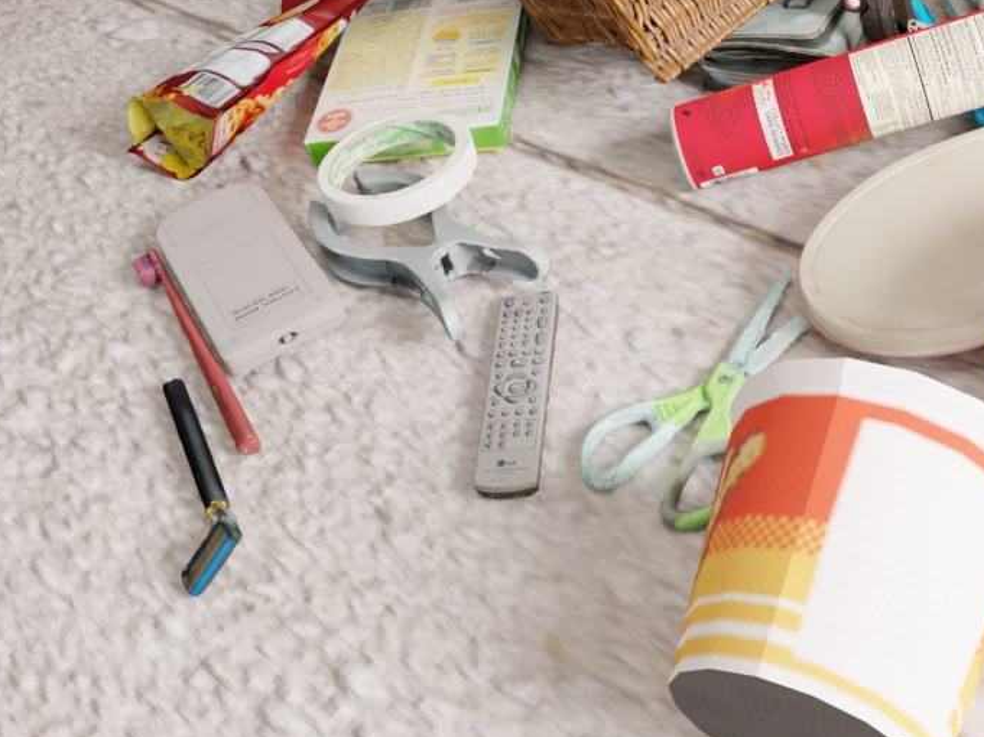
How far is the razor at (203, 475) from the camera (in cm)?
67.6
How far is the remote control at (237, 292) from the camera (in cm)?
78.8
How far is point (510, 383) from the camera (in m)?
0.67
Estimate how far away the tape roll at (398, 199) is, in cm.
78.4
